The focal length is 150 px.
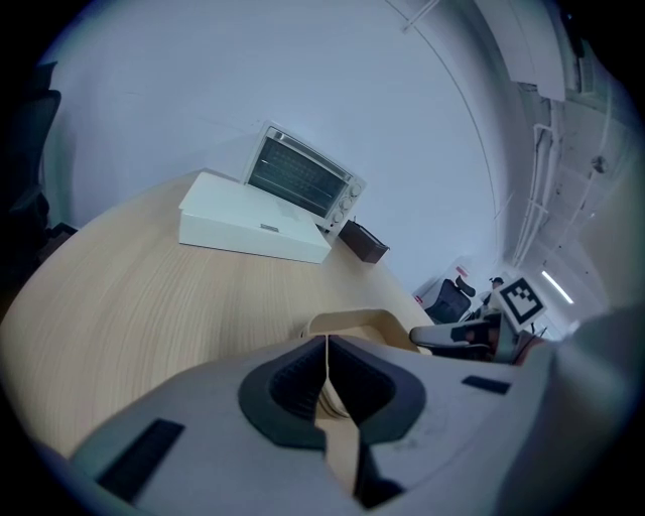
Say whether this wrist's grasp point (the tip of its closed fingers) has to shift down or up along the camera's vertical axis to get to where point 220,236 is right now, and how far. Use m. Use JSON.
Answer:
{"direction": "up", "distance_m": 0.093}

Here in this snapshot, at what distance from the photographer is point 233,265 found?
237 mm

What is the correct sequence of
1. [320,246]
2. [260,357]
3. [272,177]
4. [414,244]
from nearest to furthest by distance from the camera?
[260,357] < [320,246] < [272,177] < [414,244]

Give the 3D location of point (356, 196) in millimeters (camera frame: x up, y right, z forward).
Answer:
(255, 126, 578)

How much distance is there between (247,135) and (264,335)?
0.797 m

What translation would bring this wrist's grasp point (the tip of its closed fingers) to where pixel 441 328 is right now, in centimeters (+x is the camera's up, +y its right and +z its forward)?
(-3.9, 14.9, 5.4)

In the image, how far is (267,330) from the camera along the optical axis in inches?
7.29

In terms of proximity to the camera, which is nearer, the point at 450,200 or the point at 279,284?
the point at 279,284

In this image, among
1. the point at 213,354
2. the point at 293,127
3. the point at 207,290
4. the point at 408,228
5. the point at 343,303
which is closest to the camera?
the point at 213,354

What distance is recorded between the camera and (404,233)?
114.1cm

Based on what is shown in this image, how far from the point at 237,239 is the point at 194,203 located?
99 millimetres

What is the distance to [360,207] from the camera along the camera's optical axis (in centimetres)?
91.0

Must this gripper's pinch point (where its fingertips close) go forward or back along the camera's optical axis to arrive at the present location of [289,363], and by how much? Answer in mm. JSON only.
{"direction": "back", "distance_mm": 42}

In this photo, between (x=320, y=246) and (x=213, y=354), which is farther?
(x=320, y=246)

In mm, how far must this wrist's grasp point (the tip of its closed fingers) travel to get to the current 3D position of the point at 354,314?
115

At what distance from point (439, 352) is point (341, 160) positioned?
85.6cm

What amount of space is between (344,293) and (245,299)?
226 mm

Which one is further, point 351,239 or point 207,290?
point 351,239

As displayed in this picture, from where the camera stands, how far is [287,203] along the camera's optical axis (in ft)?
1.503

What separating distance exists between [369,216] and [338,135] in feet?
1.717

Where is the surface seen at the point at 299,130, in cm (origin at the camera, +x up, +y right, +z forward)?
(60.1, -11.7, 57.8)

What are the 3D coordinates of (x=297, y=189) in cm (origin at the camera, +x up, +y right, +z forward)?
(25.4, -9.9, 52.2)

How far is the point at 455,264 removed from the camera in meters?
1.767

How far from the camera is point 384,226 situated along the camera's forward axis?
1048 millimetres

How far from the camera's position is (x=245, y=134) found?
0.525 meters

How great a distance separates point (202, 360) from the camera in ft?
0.366

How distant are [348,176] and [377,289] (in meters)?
0.419
